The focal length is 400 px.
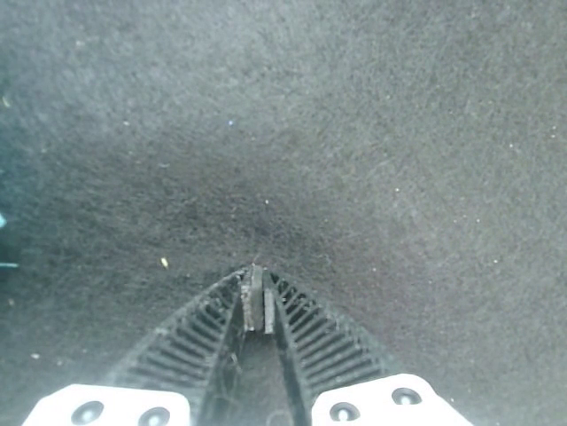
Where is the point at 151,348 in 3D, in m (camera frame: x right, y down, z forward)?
(-0.028, 0.031, 0.090)

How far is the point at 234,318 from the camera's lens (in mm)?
106

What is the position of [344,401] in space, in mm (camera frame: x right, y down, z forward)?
(12, 36, 74)

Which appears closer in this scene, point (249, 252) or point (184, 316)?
point (184, 316)

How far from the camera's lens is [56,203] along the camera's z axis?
134 millimetres

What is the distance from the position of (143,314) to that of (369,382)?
8.5 centimetres

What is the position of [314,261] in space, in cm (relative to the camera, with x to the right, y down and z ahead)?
(1.3, 2.0, 15.0)

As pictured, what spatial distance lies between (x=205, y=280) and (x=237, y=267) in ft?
0.040

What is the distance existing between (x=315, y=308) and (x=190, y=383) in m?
0.037

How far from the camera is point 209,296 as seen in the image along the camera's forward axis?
0.359ft

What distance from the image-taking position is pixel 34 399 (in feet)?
0.455

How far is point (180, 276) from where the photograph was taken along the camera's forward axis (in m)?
0.138

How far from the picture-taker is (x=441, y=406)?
7.4 centimetres

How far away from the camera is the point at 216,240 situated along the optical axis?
0.143 metres

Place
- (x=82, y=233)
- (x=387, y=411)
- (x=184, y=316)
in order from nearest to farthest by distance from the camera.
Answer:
1. (x=387, y=411)
2. (x=184, y=316)
3. (x=82, y=233)

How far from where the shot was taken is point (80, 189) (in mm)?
135

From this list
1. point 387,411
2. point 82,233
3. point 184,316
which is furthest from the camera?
point 82,233

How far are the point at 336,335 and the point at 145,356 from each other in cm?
4.3

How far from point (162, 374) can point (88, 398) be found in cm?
1.5

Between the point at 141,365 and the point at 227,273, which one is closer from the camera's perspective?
the point at 141,365

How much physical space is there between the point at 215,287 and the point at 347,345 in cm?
4.1

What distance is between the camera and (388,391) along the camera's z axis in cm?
7.7
